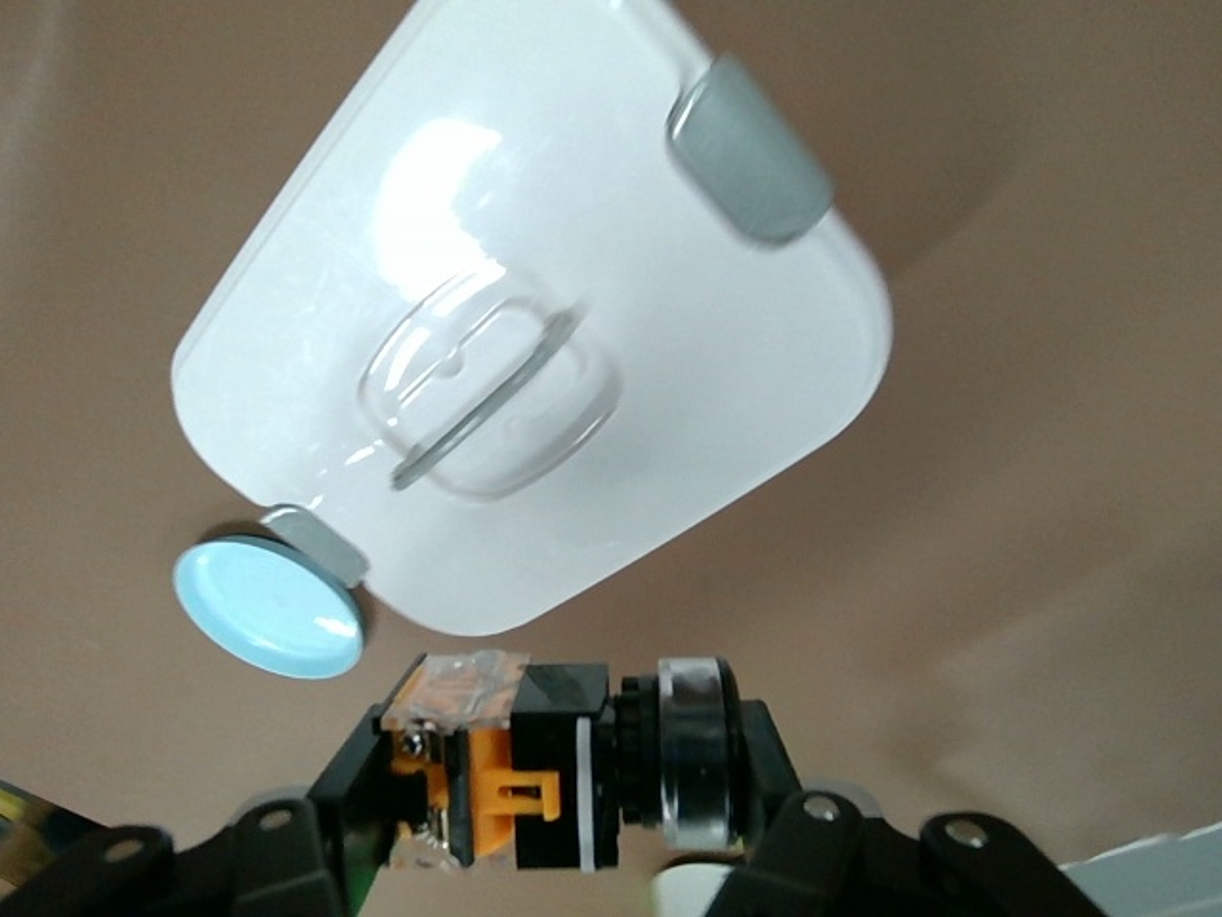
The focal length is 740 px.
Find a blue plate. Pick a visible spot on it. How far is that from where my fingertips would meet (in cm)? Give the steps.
Where the fingertips would meet: pixel (566, 730), depth ~ 16.4 cm
Blue plate: pixel (252, 591), depth ~ 71.4 cm
Forward = object depth - fingertip depth = 71.4 - 16.4 = 55.0 cm
Right of the fingertips ~ -34.1 cm
Down from the fingertips ~ 6.6 cm
Total distance = sqrt(forward**2 + right**2 + down**2) = sqrt(55.0**2 + (-34.1)**2 + 6.6**2) = 65.0 cm
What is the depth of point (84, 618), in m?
0.797
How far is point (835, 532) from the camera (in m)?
0.547
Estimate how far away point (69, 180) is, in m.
0.490
